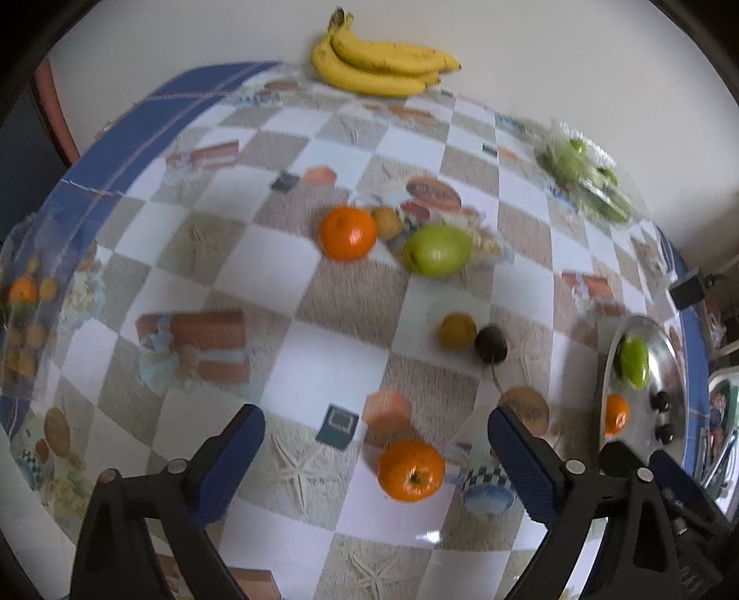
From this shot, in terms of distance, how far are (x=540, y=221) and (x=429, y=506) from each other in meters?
0.28

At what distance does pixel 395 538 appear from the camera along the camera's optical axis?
0.467ft

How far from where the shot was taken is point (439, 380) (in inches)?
7.18

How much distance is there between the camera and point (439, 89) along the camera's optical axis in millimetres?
337

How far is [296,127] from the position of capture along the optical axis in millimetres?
246

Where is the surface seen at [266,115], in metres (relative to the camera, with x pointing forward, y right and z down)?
(0.251, -0.128, -0.249)

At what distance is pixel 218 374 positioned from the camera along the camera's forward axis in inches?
6.31

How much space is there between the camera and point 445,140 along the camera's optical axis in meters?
0.27

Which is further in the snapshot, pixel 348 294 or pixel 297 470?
pixel 348 294

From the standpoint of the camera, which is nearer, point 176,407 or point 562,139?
point 176,407

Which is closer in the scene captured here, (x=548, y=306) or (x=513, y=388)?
(x=513, y=388)

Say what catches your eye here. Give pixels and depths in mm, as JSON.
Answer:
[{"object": "orange", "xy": [411, 470], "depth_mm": 134}]

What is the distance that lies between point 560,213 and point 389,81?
0.917 feet

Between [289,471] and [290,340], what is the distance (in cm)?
8.3

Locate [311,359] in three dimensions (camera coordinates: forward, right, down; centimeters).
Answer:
(17.4, -4.0, 2.1)

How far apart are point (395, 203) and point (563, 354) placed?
19.5 centimetres

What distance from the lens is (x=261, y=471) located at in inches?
5.75

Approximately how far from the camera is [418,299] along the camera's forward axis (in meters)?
0.20
